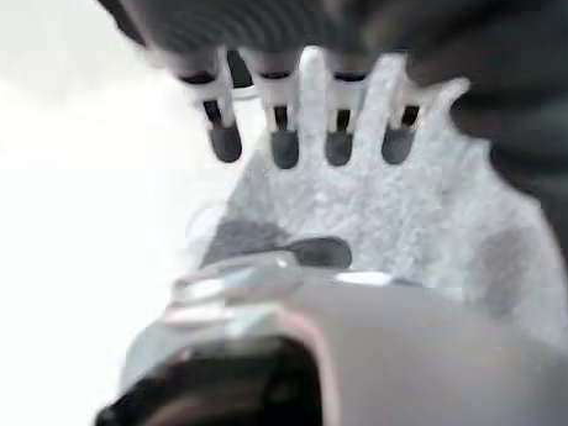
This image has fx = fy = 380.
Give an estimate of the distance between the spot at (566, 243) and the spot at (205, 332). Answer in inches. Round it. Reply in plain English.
Going straight from the spot at (566, 243) to the spot at (205, 332) covers 6 in.
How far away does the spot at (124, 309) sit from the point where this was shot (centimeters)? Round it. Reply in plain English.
Along the camera's viewing axis, the spot at (124, 309) is 61 cm out.
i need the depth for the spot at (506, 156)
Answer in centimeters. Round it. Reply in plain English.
The z-distance from the camera to the spot at (506, 156) is 7 cm.
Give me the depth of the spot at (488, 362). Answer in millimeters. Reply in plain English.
The range from the camera to the spot at (488, 362) is 134 mm.
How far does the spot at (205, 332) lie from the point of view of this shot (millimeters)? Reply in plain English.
Along the camera's viewing axis, the spot at (205, 332) is 184 mm out.
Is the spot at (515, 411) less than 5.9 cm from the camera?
No
